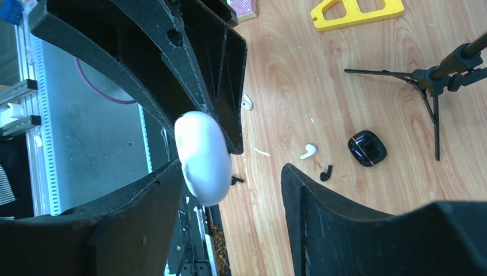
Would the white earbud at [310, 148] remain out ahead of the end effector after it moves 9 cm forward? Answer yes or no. Yes
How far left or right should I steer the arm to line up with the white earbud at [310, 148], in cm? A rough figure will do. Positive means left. -12
